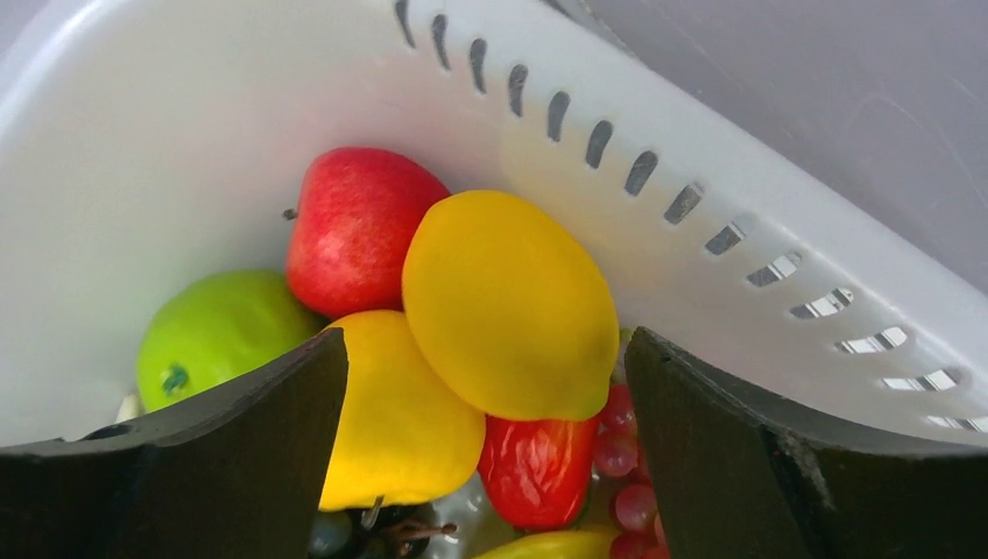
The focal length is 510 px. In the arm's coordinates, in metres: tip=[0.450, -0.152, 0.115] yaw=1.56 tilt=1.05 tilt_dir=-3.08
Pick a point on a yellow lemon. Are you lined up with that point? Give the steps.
Yellow lemon: pixel (509, 303)
Where the gripper would land if lowered vertically: (488, 338)
Offset right in the picture ≈ 0.007 m
Offset up in the picture ≈ 0.011 m
Picture right, in the arm's axes = (cos(yaw), sin(yaw)) = (cos(1.56), sin(1.56)) = (0.011, 1.000)
Picture up, in the arm's axes = (-sin(yaw), cos(yaw)) = (-1.000, 0.011)
Move = offset right × picture right + offset up × picture up = 0.007 × (0.011, 1.000) + 0.011 × (-1.000, 0.011) = (-0.011, 0.007) m
New position = tip + move = (0.450, -0.152) + (-0.011, 0.007) = (0.439, -0.145) m
Distance to move = √((-0.011)² + 0.007²) = 0.013 m
Lined up (within 0.02 m)? 0.013 < 0.02, so yes
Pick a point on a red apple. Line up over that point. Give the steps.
Red apple: pixel (368, 197)
Where the gripper would land if lowered vertically: (488, 338)
Offset right in the picture ≈ -0.050 m
Offset up in the picture ≈ 0.055 m
Picture right, in the arm's axes = (cos(yaw), sin(yaw)) = (cos(1.56), sin(1.56)) = (0.011, 1.000)
Picture up, in the arm's axes = (-sin(yaw), cos(yaw)) = (-1.000, 0.011)
Move = offset right × picture right + offset up × picture up = -0.050 × (0.011, 1.000) + 0.055 × (-1.000, 0.011) = (-0.056, -0.049) m
New position = tip + move = (0.450, -0.152) + (-0.056, -0.049) = (0.394, -0.201) m
Distance to move = √((-0.056)² + (-0.049)²) = 0.074 m
Lined up already (within 0.02 m)? 0.074 ≥ 0.02, so no
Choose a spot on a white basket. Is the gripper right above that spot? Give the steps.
White basket: pixel (176, 101)
Where the gripper would land if lowered vertically: (488, 338)
Offset right in the picture ≈ -0.097 m
Offset up in the picture ≈ 0.075 m
Picture right, in the arm's axes = (cos(yaw), sin(yaw)) = (cos(1.56), sin(1.56)) = (0.011, 1.000)
Picture up, in the arm's axes = (-sin(yaw), cos(yaw)) = (-1.000, 0.011)
Move = offset right × picture right + offset up × picture up = -0.097 × (0.011, 1.000) + 0.075 × (-1.000, 0.011) = (-0.076, -0.096) m
New position = tip + move = (0.450, -0.152) + (-0.076, -0.096) = (0.374, -0.248) m
Distance to move = √((-0.076)² + (-0.096)²) = 0.122 m
Lined up (within 0.02 m)? 0.122 ≥ 0.02, so no
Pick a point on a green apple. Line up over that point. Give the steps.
Green apple: pixel (234, 320)
Where the gripper would land if lowered vertically: (488, 338)
Offset right in the picture ≈ -0.105 m
Offset up in the picture ≈ 0.009 m
Picture right, in the arm's axes = (cos(yaw), sin(yaw)) = (cos(1.56), sin(1.56)) = (0.011, 1.000)
Picture up, in the arm's axes = (-sin(yaw), cos(yaw)) = (-1.000, 0.011)
Move = offset right × picture right + offset up × picture up = -0.105 × (0.011, 1.000) + 0.009 × (-1.000, 0.011) = (-0.010, -0.105) m
New position = tip + move = (0.450, -0.152) + (-0.010, -0.105) = (0.440, -0.257) m
Distance to move = √((-0.010)² + (-0.105)²) = 0.105 m
Lined up already (within 0.02 m)? 0.105 ≥ 0.02, so no
